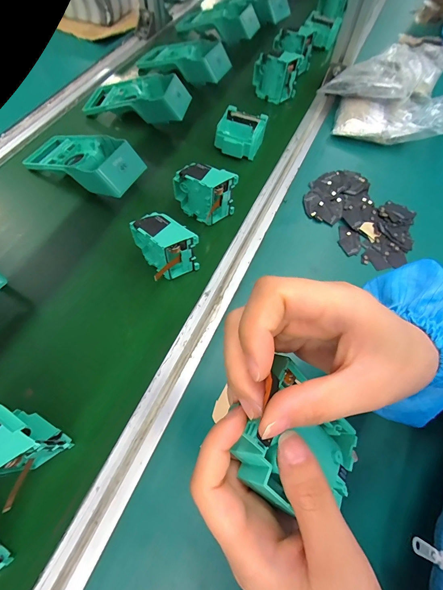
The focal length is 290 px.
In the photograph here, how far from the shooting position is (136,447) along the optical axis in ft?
0.972

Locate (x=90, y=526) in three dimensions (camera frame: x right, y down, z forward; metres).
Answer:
(-0.119, 0.210, 0.265)

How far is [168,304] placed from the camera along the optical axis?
0.389 metres

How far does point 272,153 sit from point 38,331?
1.626ft

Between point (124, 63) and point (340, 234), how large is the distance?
61.8 centimetres

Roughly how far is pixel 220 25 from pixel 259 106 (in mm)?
235

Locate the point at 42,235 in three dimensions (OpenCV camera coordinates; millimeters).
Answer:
(-257, -85, 421)

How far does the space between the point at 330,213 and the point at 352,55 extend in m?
0.366

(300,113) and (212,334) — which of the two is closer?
(212,334)

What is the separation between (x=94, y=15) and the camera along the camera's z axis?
669mm

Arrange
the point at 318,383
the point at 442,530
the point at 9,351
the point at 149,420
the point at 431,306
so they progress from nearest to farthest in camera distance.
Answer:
the point at 318,383 < the point at 431,306 < the point at 442,530 < the point at 149,420 < the point at 9,351

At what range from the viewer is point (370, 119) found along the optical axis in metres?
0.511

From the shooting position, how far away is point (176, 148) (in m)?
0.527

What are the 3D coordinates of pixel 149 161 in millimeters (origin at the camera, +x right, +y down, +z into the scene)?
(-125, -232, 510)

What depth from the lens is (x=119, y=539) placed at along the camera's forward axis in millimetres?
261

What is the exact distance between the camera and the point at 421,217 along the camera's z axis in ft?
3.535

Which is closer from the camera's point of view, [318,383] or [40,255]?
[318,383]

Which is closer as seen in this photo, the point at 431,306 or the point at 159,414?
the point at 431,306

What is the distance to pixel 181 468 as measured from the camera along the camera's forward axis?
0.297 m

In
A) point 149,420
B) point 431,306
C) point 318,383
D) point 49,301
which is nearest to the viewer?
point 318,383

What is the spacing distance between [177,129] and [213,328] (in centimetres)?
40.4

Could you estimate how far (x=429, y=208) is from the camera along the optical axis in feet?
3.447

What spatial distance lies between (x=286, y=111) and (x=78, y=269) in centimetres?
50.1
